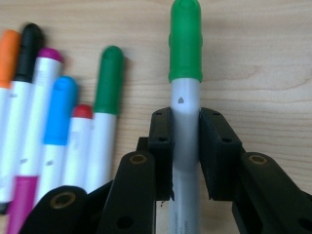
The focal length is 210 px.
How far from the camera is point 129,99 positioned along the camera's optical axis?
148 mm

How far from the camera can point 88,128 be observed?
13.7 cm

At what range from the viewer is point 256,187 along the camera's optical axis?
58mm

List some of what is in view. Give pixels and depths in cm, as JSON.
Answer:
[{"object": "green cap", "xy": [184, 44], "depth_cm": 9.9}]

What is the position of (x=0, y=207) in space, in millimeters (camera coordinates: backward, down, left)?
(-140, 58, 100)

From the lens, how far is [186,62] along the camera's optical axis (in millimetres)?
98

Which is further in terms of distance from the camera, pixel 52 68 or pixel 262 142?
pixel 52 68

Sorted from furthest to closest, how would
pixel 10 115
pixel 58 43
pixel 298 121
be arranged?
pixel 58 43
pixel 10 115
pixel 298 121

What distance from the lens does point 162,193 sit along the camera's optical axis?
8.2cm

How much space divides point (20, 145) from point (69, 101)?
0.045 meters

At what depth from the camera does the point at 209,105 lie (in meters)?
0.136

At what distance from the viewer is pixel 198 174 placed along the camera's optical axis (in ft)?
0.314

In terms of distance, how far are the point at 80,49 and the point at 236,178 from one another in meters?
0.144

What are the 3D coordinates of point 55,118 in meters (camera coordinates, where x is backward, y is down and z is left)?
(-0.140, 0.001, 0.065)

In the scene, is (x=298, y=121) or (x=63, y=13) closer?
(x=298, y=121)

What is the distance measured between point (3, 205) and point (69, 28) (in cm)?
13.3

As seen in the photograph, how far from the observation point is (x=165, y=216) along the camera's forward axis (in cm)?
12.8

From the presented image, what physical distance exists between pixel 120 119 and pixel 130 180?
0.289ft
